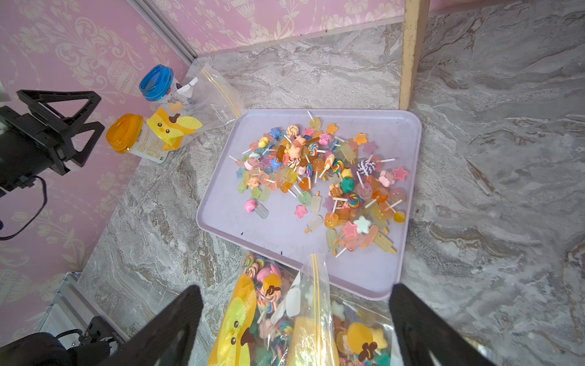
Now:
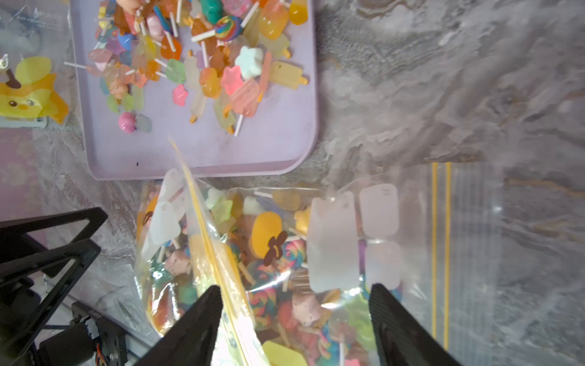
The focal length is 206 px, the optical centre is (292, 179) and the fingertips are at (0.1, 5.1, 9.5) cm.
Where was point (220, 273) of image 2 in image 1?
[320, 353]
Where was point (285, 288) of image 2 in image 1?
out of view
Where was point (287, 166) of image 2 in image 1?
[371, 295]
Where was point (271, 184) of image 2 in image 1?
[352, 299]
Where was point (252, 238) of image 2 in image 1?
[347, 336]
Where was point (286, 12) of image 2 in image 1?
[393, 214]
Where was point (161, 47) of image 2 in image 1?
[300, 181]
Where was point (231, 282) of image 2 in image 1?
[333, 364]
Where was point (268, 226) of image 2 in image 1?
[362, 334]
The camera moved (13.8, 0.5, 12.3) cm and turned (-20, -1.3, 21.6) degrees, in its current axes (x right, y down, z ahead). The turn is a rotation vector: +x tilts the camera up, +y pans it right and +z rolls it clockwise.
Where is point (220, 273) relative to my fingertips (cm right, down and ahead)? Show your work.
In image 1: (320, 353)
Lens distortion: small
With the camera's turn undone = (320, 353) rotated by (20, 1.3, -21.6) degrees = (359, 239)
Disparity in x = 359 - 220 = 139 px
Pixels from centre = 359 - 292 = 67 px
Depth = (focal length * move right - pixels from centre * move ahead) / disparity = (206 * 13.8 - 67 * 12.3) / 139 = (2842.8 - 824.1) / 139 = 2018.7 / 139 = 14.5 cm
Right of the camera ~ -5.1 cm
Down from the camera ~ 6.2 cm
From the fingertips = (right, down, depth) - fingertips = (-5.1, 6.2, 14.5) - (0.1, 5.1, 9.5) = (-5.2, 1.1, 5.0) cm
Between the fingers? no
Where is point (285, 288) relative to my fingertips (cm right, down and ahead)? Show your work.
In image 1: out of view, so can't triangulate
Depth ~ 16.0 cm
Right of the camera ~ -0.5 cm
Down from the camera ~ 7.9 cm
From the fingertips = (right, down, depth) - fingertips = (-0.5, 7.9, 16.0) - (0.1, 5.1, 9.5) = (-0.6, 2.8, 6.5) cm
Between the fingers? no
